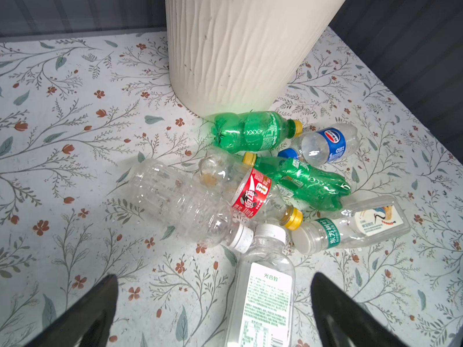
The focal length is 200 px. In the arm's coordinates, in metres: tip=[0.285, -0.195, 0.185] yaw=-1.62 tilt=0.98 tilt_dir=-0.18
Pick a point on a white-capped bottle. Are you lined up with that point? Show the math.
White-capped bottle: pixel (260, 318)
Going straight down, the gripper lands at: (185, 288)
Error right in the image ≈ 0.079 m
Error up in the image ≈ -0.028 m
Image right, in the arm's axes = (cos(yaw), sin(yaw)) = (cos(-1.62), sin(-1.62)) = (-0.049, -0.999)
Image up, in the arm's axes = (-sin(yaw), cos(yaw)) = (0.999, -0.049)
Move = error right × image right + error up × image up = 0.079 × (-0.049, -0.999) + (-0.028) × (0.999, -0.049) = (-0.032, -0.078) m
New position = tip + move = (0.285, -0.195) + (-0.032, -0.078) = (0.253, -0.273) m
Length of the move = √((-0.032)² + (-0.078)²) = 0.084 m
Lined up (within 0.02 m)? 0.084 ≥ 0.02, so no
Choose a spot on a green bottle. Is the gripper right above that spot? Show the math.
Green bottle: pixel (254, 132)
Going straight down, the gripper lands at: (185, 288)
Error right in the image ≈ 0.090 m
Error up in the image ≈ 0.197 m
Image right, in the arm's axes = (cos(yaw), sin(yaw)) = (cos(-1.62), sin(-1.62)) = (-0.049, -0.999)
Image up, in the arm's axes = (-sin(yaw), cos(yaw)) = (0.999, -0.049)
Move = error right × image right + error up × image up = 0.090 × (-0.049, -0.999) + 0.197 × (0.999, -0.049) = (0.192, -0.100) m
New position = tip + move = (0.285, -0.195) + (0.192, -0.100) = (0.477, -0.295) m
Length of the move = √(0.192² + (-0.100)²) = 0.216 m
Lined up (within 0.02 m)? 0.216 ≥ 0.02, so no
